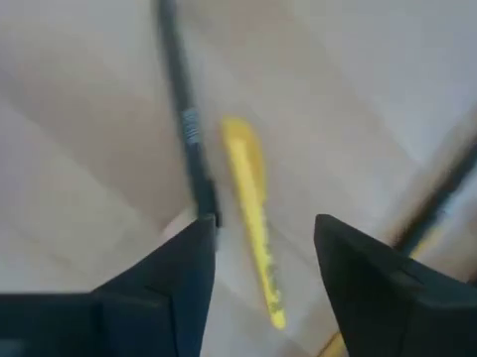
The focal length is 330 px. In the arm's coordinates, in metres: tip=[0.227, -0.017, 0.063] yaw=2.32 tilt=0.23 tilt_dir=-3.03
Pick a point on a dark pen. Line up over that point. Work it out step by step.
Dark pen: at (185, 125)
Spot straight below the gripper: (229, 187)
Gap right in the picture ≈ -0.025 m
Gap up in the picture ≈ 0.035 m
Picture right, in the arm's axes = (cos(yaw), sin(yaw)) = (cos(2.32), sin(2.32)) = (-0.681, 0.732)
Picture up, in the arm's axes = (-sin(yaw), cos(yaw)) = (-0.732, -0.681)
Move = gap right × picture right + gap up × picture up = -0.025 × (-0.681, 0.732) + 0.035 × (-0.732, -0.681) = (-0.009, -0.042) m
Target = tip + move = (0.227, -0.017) + (-0.009, -0.042) = (0.218, -0.059) m
Distance to move = √((-0.009)² + (-0.042)²) = 0.043 m
Lined up to begin with (within 0.02 m)? 0.043 ≥ 0.02, so no
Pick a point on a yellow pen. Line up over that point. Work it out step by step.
Yellow pen: at (251, 230)
Spot straight below the gripper: (229, 187)
Gap right in the picture ≈ 0.013 m
Gap up in the picture ≈ -0.026 m
Picture right, in the arm's axes = (cos(yaw), sin(yaw)) = (cos(2.32), sin(2.32)) = (-0.681, 0.732)
Picture up, in the arm's axes = (-sin(yaw), cos(yaw)) = (-0.732, -0.681)
Move = gap right × picture right + gap up × picture up = 0.013 × (-0.681, 0.732) + (-0.026) × (-0.732, -0.681) = (0.010, 0.027) m
Target = tip + move = (0.227, -0.017) + (0.010, 0.027) = (0.237, 0.010) m
Distance to move = √(0.010² + 0.027²) = 0.029 m
Lined up to begin with (within 0.02 m)? 0.029 ≥ 0.02, so no
